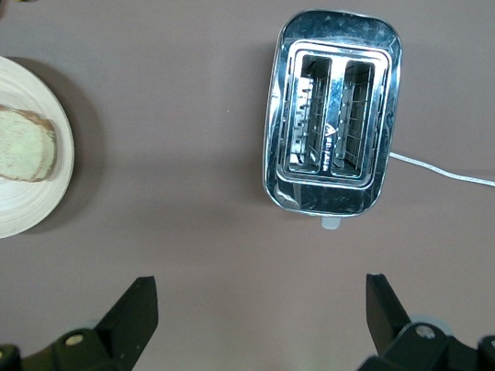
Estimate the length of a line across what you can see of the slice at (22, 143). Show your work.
Actual size ≈ 11.6 cm
Endpoints: (22, 110), (22, 180)
Size in pixels = 180 - 110 = 70 px
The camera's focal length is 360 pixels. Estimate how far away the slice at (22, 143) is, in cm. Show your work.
Depth = focal length * actual size / size in pixels = 360 * 11.6 / 70 = 59.7 cm
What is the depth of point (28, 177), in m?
0.58
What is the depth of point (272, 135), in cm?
42.9
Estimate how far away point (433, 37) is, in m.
0.59
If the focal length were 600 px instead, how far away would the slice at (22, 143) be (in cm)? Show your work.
Depth = focal length * actual size / size in pixels = 600 * 11.6 / 70 = 99.4 cm
